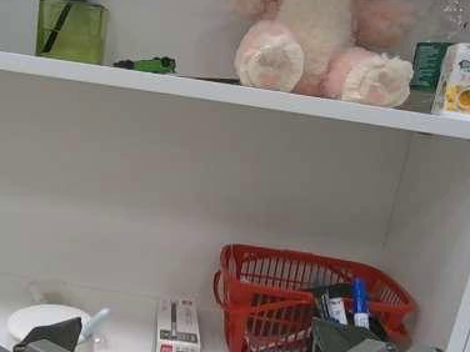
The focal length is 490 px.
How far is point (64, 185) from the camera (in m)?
0.773
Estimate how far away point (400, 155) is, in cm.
73.2
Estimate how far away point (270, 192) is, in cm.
75.5
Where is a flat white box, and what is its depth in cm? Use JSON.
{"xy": [180, 327], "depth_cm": 66.4}
